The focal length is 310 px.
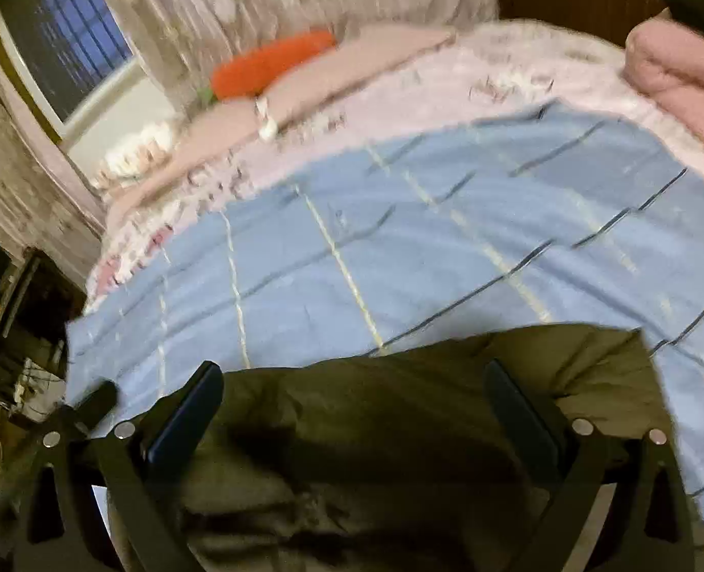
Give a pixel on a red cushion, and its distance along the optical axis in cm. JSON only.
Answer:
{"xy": [268, 66], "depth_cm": 88.4}

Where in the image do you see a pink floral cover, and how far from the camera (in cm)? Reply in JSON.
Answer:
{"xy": [488, 78], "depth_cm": 58.2}

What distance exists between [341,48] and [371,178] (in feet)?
2.435

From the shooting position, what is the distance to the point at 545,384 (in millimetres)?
202

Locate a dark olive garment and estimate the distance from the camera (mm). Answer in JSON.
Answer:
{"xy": [386, 450], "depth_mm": 216}

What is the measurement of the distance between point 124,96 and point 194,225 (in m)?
0.923

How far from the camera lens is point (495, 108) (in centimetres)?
49.8

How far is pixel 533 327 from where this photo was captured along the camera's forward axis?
0.782 ft

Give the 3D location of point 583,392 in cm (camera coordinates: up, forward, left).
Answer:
(-8.3, 17.9, -17.3)

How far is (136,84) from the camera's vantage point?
33.47 inches

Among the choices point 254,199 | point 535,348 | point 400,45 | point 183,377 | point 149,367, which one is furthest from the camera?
point 400,45

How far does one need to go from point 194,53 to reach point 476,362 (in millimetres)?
1312

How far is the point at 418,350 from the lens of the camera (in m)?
0.275

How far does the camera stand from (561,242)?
29.3 centimetres

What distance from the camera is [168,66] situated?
32.34 inches

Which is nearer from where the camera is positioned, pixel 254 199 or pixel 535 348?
pixel 535 348

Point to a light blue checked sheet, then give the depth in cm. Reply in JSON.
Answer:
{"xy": [437, 246], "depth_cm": 36.3}

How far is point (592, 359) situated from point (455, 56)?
3.031 ft

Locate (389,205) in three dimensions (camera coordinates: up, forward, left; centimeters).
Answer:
(11.4, 43.2, -5.3)

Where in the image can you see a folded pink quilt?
(702, 93)

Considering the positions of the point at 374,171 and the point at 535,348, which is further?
the point at 374,171

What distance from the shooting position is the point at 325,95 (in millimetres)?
772
